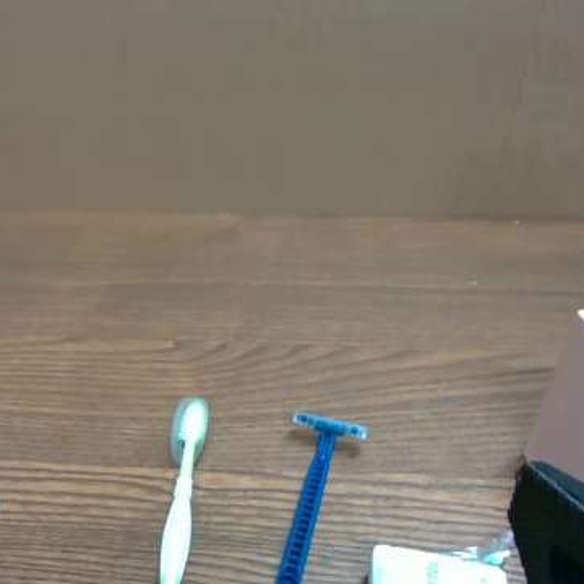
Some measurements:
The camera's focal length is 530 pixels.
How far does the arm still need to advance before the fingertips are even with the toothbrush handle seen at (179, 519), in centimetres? 11.2
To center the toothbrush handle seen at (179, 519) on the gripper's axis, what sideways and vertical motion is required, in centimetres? left: 3.8, then down: 14.1
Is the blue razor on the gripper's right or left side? right
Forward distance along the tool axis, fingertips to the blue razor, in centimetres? 17.2
